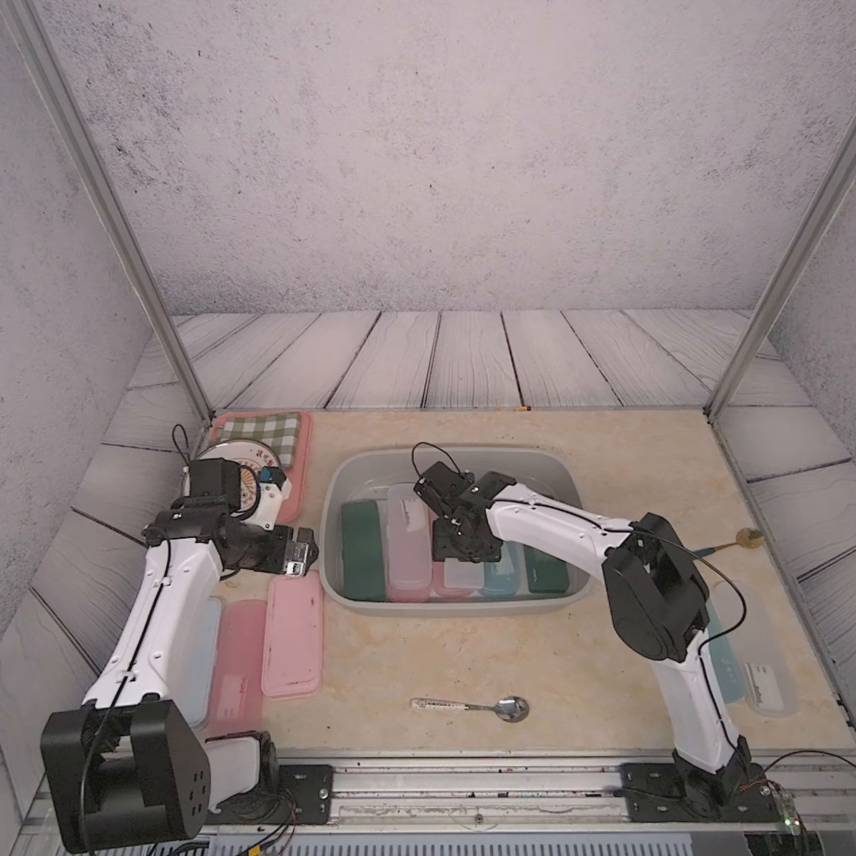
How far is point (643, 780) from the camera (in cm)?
75.2
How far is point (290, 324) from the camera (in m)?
1.101
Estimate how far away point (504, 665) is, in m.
0.868
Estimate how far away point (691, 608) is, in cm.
56.9
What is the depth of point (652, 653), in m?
0.552
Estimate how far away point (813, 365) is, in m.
0.955
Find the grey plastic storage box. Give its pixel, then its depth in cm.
(369, 547), 96.5 cm
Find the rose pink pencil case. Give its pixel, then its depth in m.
(237, 693), 0.824 m
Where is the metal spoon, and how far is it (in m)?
(514, 709), 0.796 m
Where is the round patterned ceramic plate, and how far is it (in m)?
(250, 456), 1.121 m
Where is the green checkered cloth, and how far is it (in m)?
(277, 430), 1.185 m
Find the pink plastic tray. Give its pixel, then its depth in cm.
(297, 476), 111.0 cm
